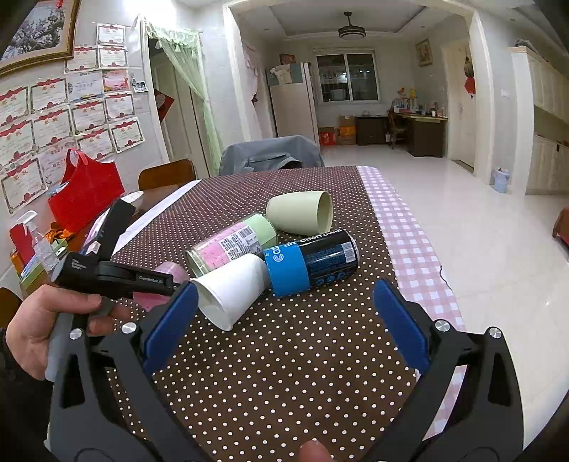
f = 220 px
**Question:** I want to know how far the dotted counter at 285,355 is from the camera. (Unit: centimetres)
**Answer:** 20.1 centimeters.

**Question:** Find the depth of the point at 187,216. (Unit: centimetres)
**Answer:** 55.6 centimeters.

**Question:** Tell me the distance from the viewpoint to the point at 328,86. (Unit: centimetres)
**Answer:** 431.0 centimeters.

